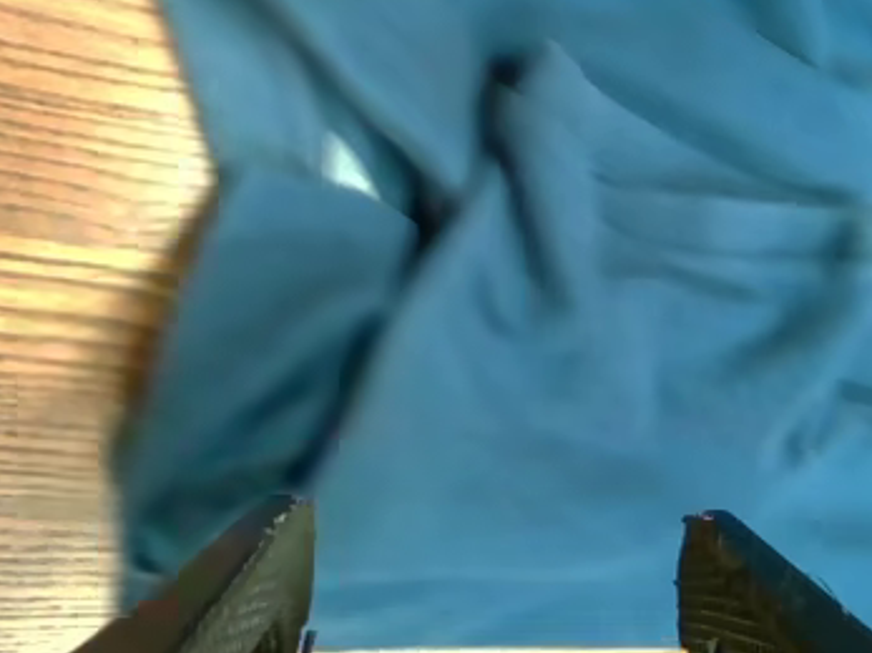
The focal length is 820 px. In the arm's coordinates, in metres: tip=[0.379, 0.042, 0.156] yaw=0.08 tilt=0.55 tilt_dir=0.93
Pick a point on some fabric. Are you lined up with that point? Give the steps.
Fabric: pixel (755, 136)
Going straight down, the gripper lands at: (298, 338)
Error right in the picture: about 0.163 m
Error up in the picture: about 0.066 m
Picture right, in the arm's axes = (cos(yaw), sin(yaw)) = (cos(0.08), sin(0.08)) = (0.997, 0.080)
Picture up, in the arm's axes = (-sin(yaw), cos(yaw)) = (-0.080, 0.997)
Move = error right * picture right + error up * picture up = 0.163 * (0.997, 0.080) + 0.066 * (-0.080, 0.997) = (0.157, 0.079) m
Target = tip + move = (0.379, 0.042) + (0.157, 0.079) = (0.536, 0.121) m
Length of the move = sqrt(0.157^2 + 0.079^2) = 0.176 m
Lined up (within 0.02 m)? 0.176 >= 0.02, so no
